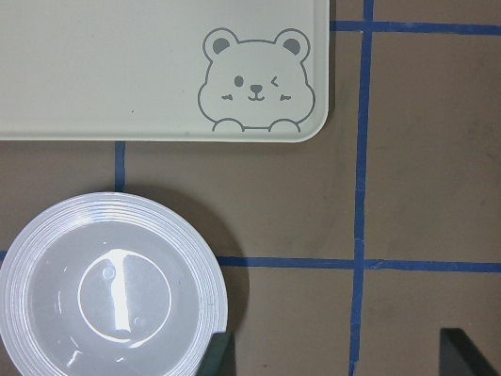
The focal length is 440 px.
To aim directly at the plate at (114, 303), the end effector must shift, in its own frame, down.
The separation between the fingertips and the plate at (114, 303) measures 14.1 in.
